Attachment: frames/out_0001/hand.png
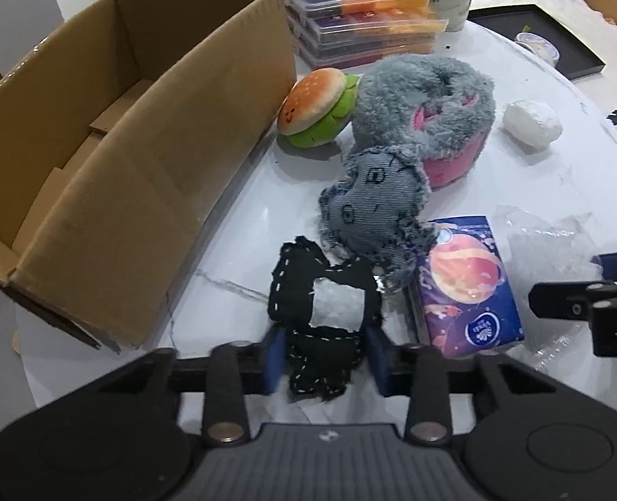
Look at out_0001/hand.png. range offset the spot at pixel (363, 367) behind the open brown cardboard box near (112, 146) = 54 millimeters
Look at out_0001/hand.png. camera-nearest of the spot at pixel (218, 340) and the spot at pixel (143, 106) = The spot at pixel (143, 106)
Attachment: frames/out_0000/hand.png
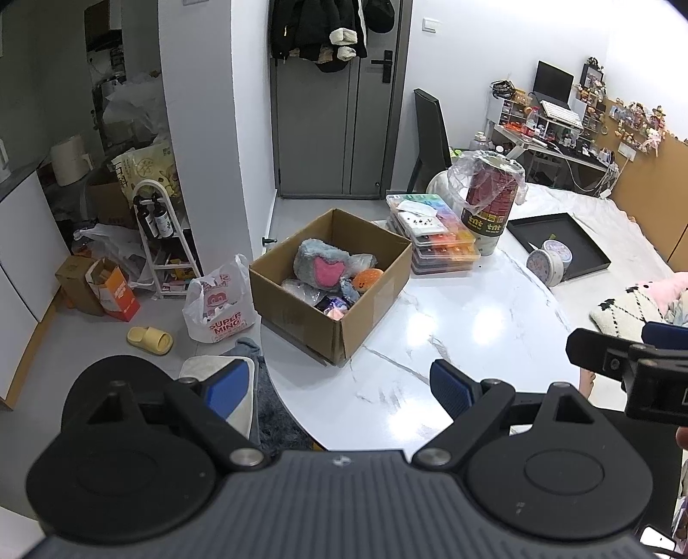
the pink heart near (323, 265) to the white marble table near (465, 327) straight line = 249 millimeters
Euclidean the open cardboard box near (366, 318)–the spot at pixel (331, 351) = 65 millimeters
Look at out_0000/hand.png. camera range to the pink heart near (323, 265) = 456 millimeters
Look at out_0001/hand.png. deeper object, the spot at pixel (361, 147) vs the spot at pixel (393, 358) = The spot at pixel (361, 147)
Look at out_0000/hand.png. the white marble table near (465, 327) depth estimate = 490 millimeters
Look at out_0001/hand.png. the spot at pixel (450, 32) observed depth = 309 millimeters
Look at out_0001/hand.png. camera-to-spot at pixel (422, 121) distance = 167 millimeters
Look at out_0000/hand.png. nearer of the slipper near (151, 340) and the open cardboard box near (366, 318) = The open cardboard box
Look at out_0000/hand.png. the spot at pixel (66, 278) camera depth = 1111 millimeters
